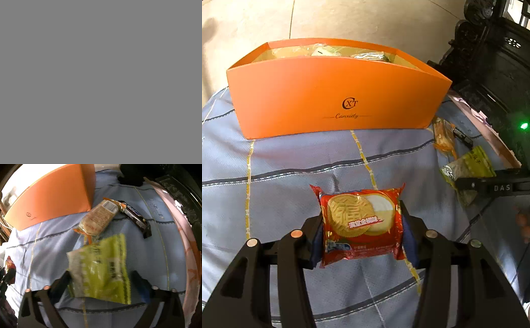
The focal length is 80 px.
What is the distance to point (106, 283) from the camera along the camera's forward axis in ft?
0.275

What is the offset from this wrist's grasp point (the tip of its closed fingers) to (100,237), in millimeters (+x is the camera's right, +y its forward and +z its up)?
(-3, 3, 58)

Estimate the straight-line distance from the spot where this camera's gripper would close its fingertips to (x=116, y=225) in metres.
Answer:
0.087

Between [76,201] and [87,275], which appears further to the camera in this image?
[76,201]

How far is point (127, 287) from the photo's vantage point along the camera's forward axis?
80 mm

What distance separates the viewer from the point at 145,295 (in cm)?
6.4

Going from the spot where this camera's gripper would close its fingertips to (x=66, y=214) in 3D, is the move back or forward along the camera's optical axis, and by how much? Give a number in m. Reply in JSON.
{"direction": "forward", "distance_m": 0.029}

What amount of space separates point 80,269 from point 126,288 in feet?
0.206

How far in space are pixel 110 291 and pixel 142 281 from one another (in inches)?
1.58

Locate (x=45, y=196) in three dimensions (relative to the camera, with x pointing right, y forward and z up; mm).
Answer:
(-110, 95, 107)

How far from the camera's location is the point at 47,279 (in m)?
0.114

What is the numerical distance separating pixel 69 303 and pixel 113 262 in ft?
0.325

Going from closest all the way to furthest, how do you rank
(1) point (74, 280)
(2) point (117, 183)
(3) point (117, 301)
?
(3) point (117, 301), (1) point (74, 280), (2) point (117, 183)

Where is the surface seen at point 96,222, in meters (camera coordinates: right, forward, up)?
(-0.008, 0.120, 0.044)

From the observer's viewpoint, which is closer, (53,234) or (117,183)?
(53,234)

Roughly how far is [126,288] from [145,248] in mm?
77

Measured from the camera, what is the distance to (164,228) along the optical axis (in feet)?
0.412

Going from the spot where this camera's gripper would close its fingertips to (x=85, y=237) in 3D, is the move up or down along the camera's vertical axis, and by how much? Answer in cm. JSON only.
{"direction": "up", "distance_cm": 5.8}

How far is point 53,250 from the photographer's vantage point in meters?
0.133

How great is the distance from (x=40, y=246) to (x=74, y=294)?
0.135 m

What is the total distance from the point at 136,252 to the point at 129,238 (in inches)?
1.09

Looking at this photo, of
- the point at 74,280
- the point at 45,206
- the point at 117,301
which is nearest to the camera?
the point at 117,301

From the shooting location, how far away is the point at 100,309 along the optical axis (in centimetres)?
9.2

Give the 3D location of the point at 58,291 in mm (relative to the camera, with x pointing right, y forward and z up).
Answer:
(-49, 68, -47)

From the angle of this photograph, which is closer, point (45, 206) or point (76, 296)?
point (76, 296)

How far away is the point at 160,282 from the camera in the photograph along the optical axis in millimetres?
95

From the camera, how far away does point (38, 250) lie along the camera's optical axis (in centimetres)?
13.9
